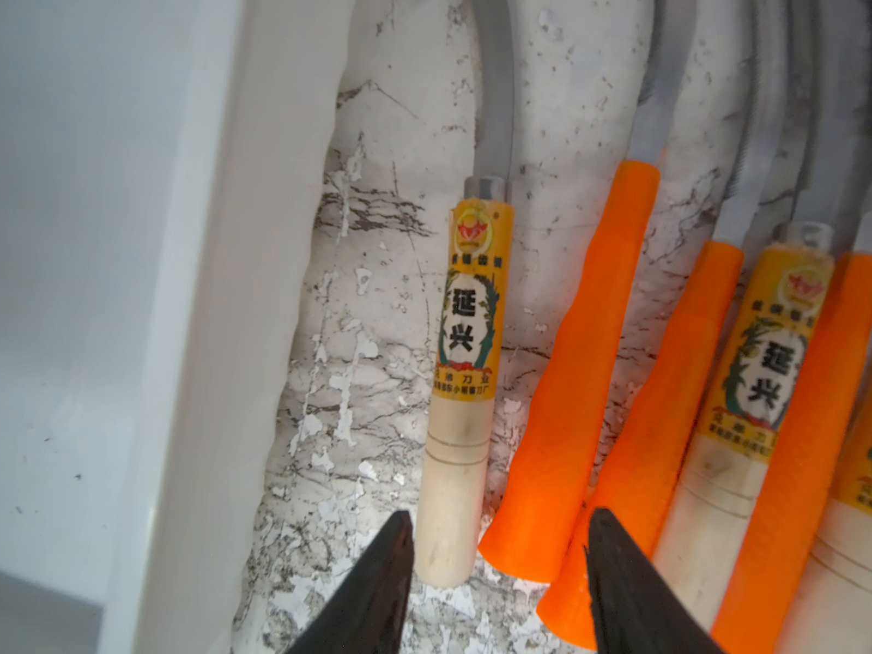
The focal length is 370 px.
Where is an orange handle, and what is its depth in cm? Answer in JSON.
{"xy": [530, 530], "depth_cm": 12.8}
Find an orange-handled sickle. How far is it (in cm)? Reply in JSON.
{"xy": [792, 500], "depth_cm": 12.3}
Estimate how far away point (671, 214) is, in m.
0.134
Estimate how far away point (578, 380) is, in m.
0.126
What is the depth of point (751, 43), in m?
0.127
